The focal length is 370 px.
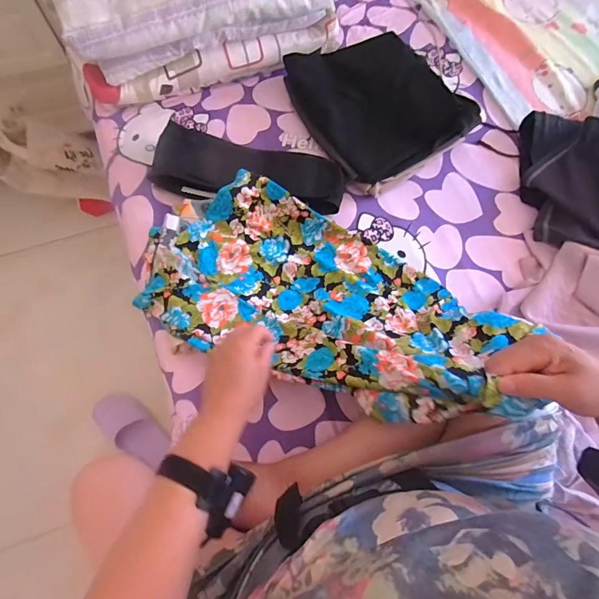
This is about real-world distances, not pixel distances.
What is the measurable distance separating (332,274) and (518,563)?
474 mm

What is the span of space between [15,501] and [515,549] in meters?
1.25

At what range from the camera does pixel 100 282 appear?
1.29m

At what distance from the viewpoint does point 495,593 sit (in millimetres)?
213

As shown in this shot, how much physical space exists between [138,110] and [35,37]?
1.300ft

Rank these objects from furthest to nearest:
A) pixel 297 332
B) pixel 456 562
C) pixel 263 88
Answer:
pixel 263 88
pixel 297 332
pixel 456 562

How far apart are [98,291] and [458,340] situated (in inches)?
48.05

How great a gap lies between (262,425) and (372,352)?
21.7 centimetres

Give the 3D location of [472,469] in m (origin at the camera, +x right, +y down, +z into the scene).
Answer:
(0.199, 0.195, 0.422)

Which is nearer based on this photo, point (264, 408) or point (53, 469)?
point (264, 408)

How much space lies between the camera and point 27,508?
40.09 inches

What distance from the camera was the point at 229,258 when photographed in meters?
0.65

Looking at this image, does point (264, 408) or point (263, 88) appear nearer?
point (264, 408)

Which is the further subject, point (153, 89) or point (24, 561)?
point (24, 561)

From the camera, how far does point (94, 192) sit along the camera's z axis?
1128mm

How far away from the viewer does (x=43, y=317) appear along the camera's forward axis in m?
1.19

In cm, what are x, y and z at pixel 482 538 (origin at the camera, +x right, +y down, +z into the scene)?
(12.5, 16.3, 25.0)

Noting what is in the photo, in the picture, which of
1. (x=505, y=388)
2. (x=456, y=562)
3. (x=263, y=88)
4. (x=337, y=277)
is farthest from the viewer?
(x=263, y=88)

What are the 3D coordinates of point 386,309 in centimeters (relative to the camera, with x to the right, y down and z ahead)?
(14.1, 1.7, 59.5)

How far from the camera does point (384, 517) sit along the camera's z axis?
1.049ft

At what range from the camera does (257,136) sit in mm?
768

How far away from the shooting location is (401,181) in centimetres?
71.1

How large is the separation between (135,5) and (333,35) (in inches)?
15.87
